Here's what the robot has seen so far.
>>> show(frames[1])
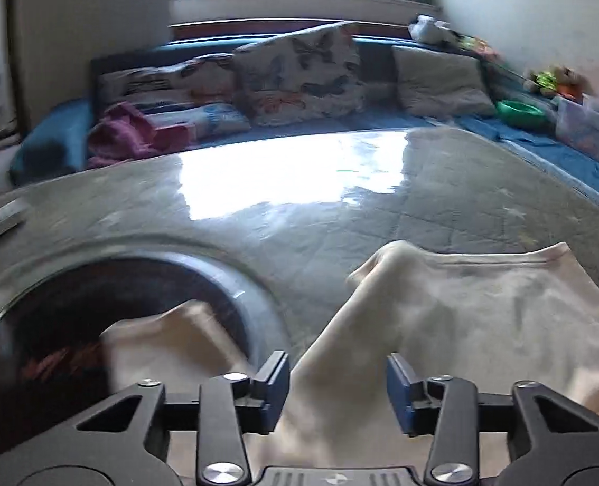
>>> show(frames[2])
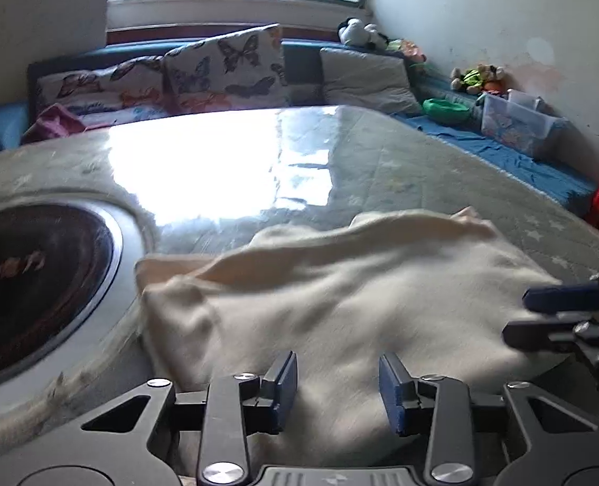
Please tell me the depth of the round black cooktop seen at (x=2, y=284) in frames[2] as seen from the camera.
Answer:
231 millimetres
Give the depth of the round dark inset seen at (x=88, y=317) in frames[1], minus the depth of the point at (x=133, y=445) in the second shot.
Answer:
211 millimetres
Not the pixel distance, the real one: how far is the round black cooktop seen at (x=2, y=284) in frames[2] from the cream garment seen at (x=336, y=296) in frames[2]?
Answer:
245 millimetres
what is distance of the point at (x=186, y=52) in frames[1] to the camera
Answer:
1625 millimetres
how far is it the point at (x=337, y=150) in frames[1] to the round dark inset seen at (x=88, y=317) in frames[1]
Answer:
393 millimetres
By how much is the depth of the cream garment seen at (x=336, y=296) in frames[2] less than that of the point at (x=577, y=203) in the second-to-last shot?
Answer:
238 millimetres
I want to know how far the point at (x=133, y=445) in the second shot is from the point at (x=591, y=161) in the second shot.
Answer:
2270 millimetres
